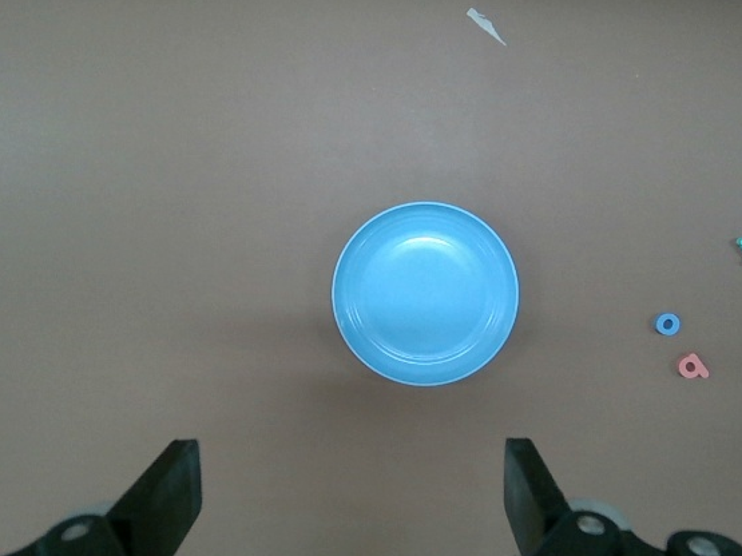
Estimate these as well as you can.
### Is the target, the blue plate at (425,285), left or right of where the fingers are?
I'd say right.

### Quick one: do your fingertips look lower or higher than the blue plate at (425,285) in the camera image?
The fingertips are lower in the camera image.

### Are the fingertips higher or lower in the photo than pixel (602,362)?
The fingertips are lower in the photo.

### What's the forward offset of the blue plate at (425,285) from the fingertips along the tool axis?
Approximately 40.2 centimeters.

